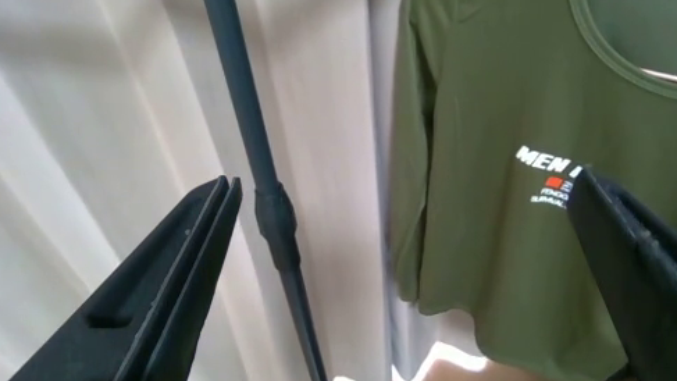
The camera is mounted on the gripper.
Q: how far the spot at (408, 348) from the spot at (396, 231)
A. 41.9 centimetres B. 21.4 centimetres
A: A.
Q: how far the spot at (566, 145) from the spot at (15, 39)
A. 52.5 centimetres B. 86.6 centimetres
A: A.
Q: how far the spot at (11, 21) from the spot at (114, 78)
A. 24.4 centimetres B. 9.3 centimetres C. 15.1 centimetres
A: B.
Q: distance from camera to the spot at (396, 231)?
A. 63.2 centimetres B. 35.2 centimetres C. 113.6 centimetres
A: A.
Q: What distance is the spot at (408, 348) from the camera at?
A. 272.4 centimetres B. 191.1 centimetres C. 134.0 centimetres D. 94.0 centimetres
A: D.
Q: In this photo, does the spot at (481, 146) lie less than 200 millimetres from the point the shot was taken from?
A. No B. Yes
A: A.
